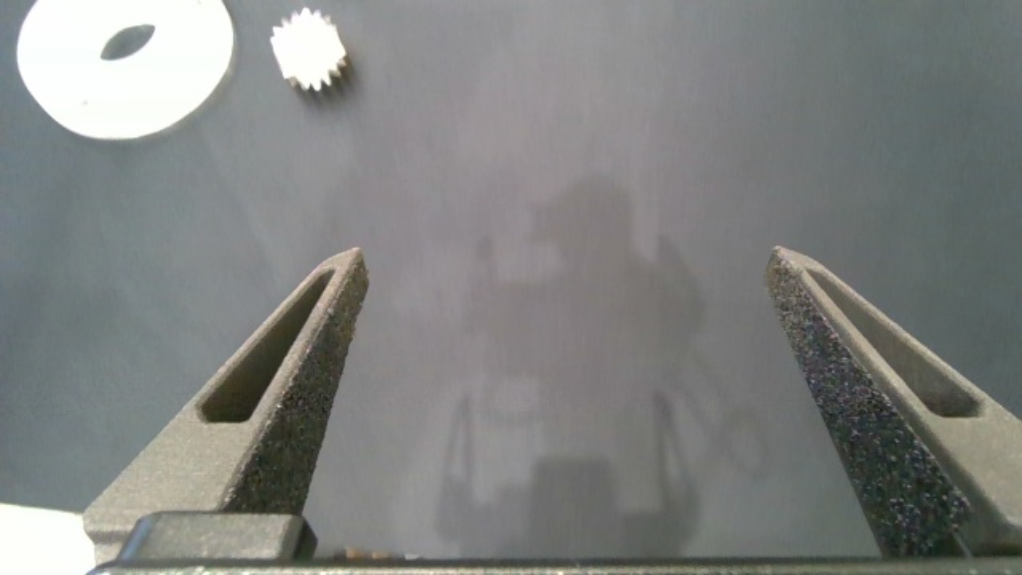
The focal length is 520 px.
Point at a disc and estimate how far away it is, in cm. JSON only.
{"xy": [176, 72], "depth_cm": 33.7}
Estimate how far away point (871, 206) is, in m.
0.292
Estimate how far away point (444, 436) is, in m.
0.268
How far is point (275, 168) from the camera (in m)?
0.320
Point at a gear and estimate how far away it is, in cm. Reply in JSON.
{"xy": [310, 50], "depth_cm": 31.7}
